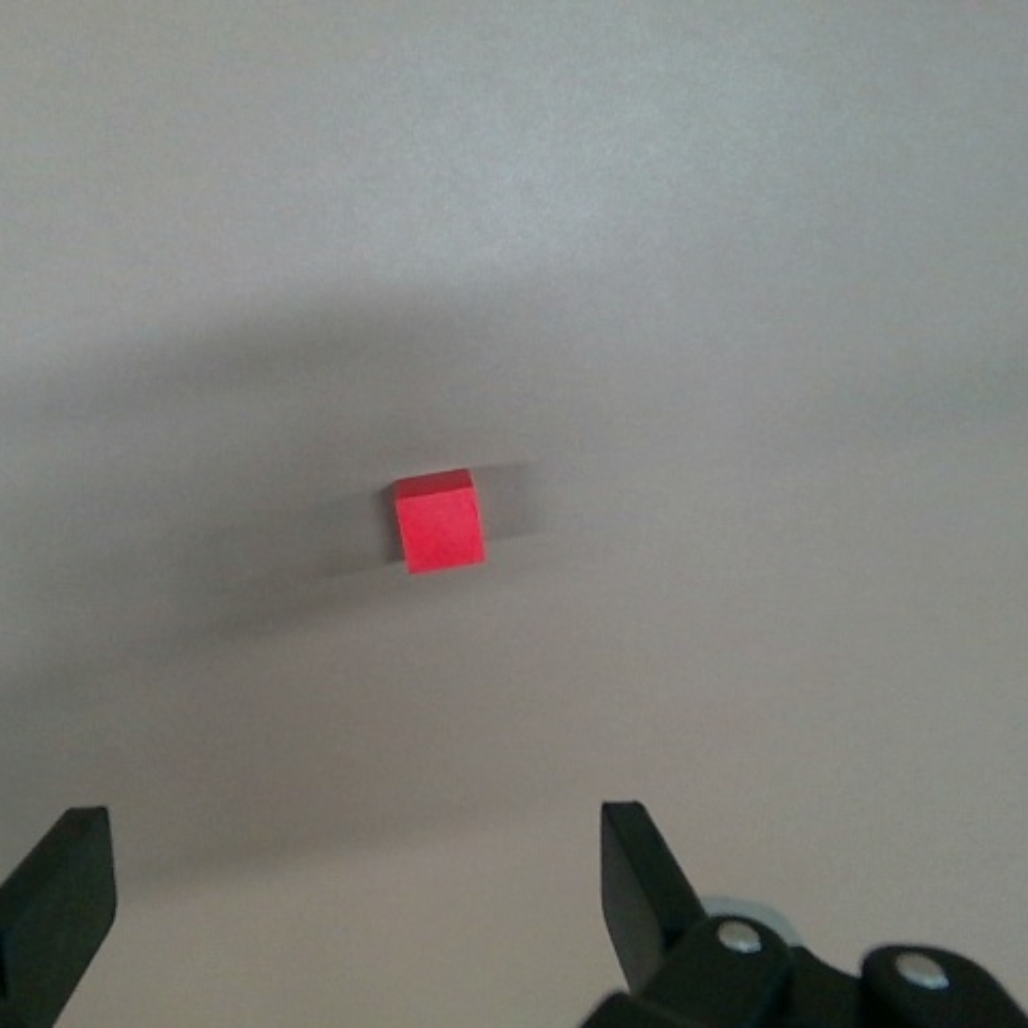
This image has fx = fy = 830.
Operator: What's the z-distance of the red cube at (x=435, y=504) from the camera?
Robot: 14.3 in
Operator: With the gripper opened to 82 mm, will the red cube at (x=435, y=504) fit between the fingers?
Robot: yes
